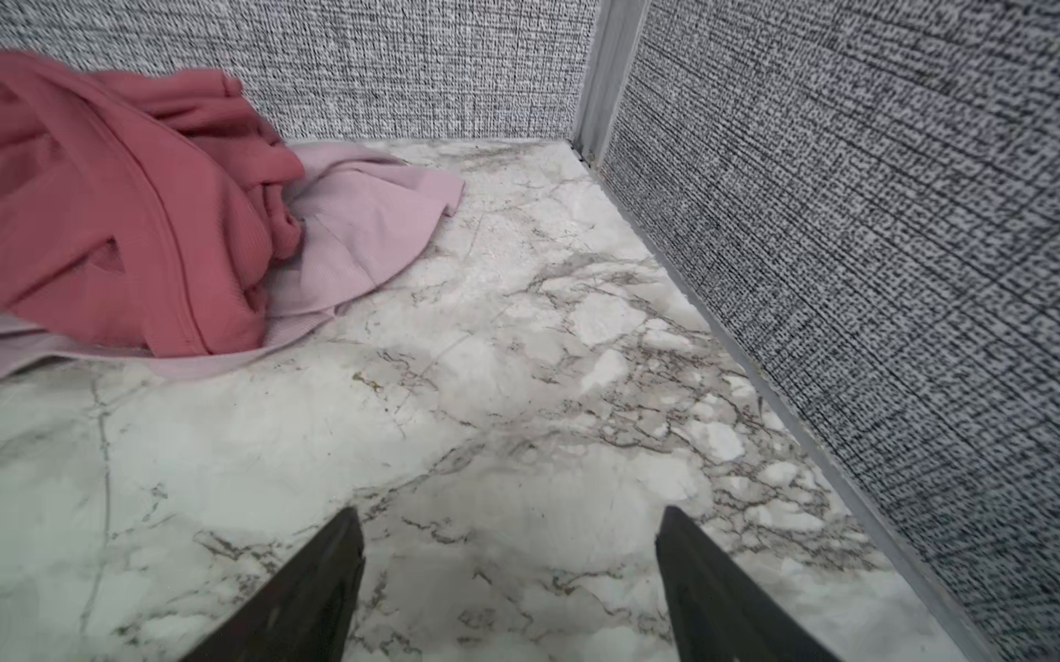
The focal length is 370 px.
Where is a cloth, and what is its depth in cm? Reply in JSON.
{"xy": [149, 226], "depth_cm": 16.1}
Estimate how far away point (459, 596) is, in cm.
14.6
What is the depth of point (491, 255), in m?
0.282
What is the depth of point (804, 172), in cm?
25.8
